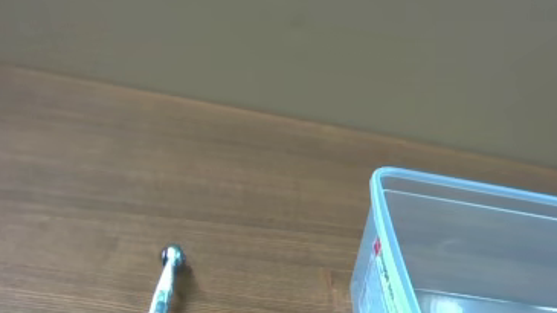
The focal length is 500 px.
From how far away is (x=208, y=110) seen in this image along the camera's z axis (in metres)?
0.59

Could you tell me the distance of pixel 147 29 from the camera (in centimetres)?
58.1

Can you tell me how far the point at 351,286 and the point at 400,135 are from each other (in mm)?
325

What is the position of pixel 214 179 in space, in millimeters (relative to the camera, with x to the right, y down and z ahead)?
(-58, 22, 462)

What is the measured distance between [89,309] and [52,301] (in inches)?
0.89

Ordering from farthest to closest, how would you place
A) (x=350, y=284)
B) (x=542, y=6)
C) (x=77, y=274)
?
(x=542, y=6), (x=350, y=284), (x=77, y=274)

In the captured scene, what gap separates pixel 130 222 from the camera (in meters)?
0.39

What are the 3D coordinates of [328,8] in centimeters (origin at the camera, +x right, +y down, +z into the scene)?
(5.7, -16.4, 56.4)

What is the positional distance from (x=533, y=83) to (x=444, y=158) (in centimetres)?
14.0

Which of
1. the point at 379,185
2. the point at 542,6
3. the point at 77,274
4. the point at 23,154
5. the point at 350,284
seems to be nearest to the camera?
the point at 379,185

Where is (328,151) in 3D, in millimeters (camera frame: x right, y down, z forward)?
(57, -5, 560)

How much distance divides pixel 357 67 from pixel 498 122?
0.20 m

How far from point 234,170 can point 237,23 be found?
18.7cm

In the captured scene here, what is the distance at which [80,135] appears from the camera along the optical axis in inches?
19.16

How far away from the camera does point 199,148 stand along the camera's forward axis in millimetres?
507

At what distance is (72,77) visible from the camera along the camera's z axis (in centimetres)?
59.9

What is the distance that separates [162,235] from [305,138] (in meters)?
0.24

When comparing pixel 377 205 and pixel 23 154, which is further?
pixel 23 154

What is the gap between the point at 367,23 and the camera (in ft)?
1.87

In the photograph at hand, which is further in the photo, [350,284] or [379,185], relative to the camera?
[350,284]

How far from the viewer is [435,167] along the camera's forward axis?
0.58m

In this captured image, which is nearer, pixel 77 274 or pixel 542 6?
pixel 77 274

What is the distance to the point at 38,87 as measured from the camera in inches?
21.97
